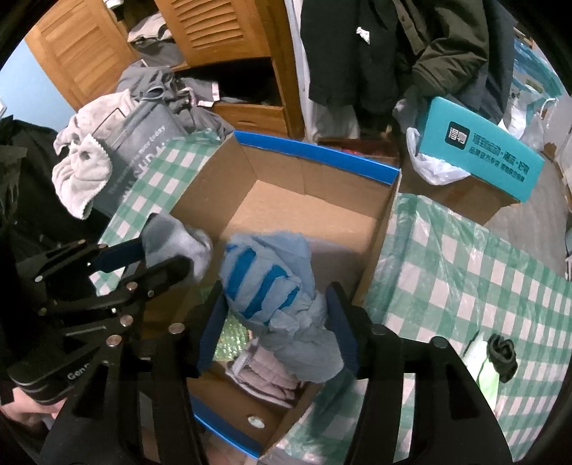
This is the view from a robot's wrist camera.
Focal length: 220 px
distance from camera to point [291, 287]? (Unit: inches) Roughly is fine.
4 in

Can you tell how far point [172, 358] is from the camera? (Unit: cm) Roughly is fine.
6 cm

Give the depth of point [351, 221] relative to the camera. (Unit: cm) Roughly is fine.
30 cm

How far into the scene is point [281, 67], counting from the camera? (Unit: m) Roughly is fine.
0.55 m

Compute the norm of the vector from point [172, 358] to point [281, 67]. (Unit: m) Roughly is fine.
0.75 m

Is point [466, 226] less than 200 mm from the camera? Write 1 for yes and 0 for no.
0

